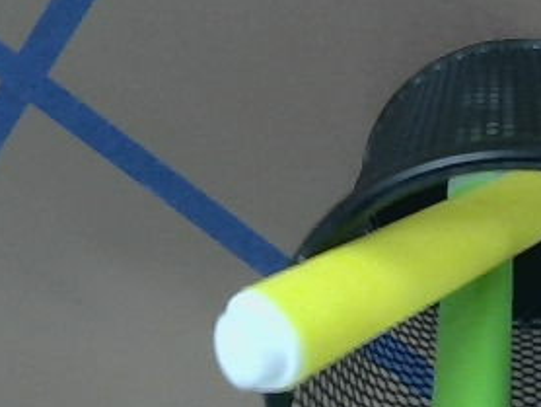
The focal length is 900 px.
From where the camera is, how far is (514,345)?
24.3cm

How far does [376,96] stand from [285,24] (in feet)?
0.101

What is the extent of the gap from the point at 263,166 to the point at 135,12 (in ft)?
0.179

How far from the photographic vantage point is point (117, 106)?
0.839ft

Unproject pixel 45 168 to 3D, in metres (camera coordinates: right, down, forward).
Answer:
(-0.065, -0.011, 0.269)

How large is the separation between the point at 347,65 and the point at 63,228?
0.100 m

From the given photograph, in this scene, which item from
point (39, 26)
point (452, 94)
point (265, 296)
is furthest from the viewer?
point (39, 26)

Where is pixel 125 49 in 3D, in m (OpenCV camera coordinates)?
(-0.040, -0.042, 0.249)

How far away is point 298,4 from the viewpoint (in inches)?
9.15

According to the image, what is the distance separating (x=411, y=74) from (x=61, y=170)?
10.6 cm

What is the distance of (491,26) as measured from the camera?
222 mm

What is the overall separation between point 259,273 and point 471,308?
0.320 ft

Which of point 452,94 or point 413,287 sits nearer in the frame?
point 413,287

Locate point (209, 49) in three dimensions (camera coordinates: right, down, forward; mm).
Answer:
(-17, -42, 243)

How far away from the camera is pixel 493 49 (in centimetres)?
22.0

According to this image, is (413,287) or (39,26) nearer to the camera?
(413,287)

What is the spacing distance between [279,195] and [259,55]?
0.132 feet

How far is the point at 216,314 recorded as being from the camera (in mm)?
273

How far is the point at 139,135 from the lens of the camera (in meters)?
0.258

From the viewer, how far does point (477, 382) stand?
169mm

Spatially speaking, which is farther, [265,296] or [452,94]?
[452,94]

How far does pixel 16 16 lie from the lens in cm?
25.3

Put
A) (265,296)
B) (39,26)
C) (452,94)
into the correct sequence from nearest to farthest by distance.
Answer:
(265,296) < (452,94) < (39,26)
